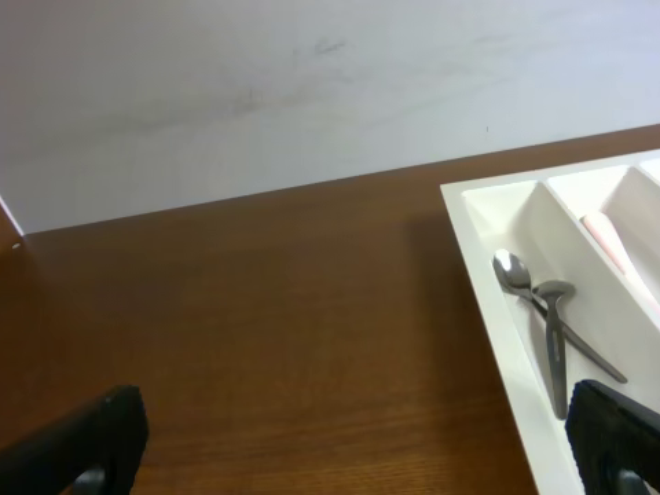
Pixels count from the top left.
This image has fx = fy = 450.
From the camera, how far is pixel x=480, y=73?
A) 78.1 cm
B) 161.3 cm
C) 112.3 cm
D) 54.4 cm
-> D) 54.4 cm
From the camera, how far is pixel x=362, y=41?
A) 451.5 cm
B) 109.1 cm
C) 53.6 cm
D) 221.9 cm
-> C) 53.6 cm
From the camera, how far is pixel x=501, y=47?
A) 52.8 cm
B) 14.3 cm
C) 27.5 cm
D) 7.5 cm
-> A) 52.8 cm
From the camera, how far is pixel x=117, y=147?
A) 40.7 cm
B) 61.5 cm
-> B) 61.5 cm
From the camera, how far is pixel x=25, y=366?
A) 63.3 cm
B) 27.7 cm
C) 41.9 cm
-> C) 41.9 cm
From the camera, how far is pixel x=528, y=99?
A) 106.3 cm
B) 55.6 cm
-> B) 55.6 cm
